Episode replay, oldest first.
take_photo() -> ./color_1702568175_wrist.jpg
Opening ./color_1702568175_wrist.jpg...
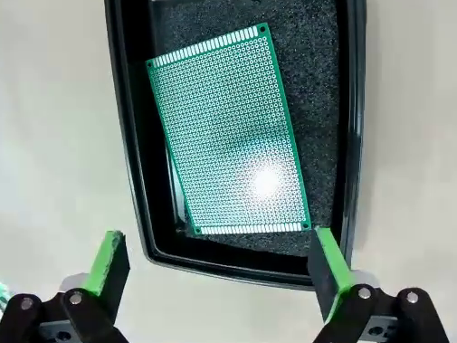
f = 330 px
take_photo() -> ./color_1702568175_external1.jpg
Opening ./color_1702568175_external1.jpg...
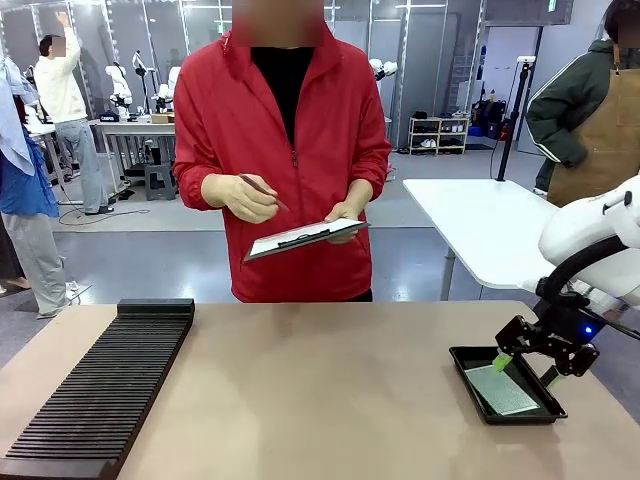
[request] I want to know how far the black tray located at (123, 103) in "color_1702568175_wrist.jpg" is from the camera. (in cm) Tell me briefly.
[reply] The camera is separated from the black tray located at (123, 103) in "color_1702568175_wrist.jpg" by 18.7 cm.
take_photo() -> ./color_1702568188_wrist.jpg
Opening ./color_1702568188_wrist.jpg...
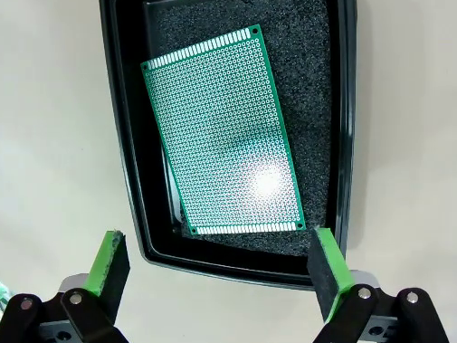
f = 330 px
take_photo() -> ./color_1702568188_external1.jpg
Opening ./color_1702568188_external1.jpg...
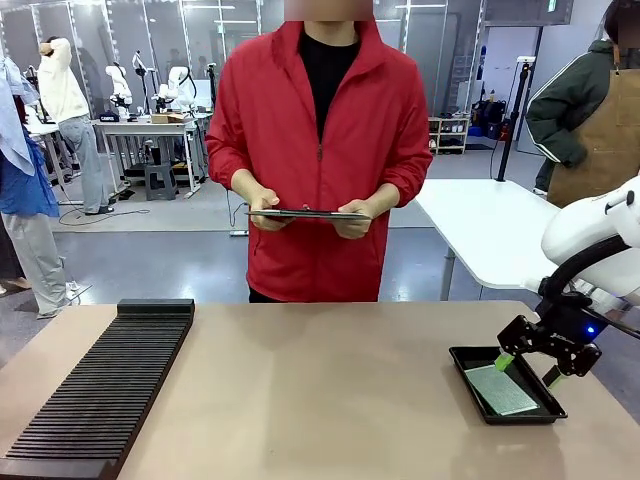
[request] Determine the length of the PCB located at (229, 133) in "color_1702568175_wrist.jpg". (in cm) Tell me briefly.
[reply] The estimate for the length of the PCB located at (229, 133) in "color_1702568175_wrist.jpg" is 12.1 cm.
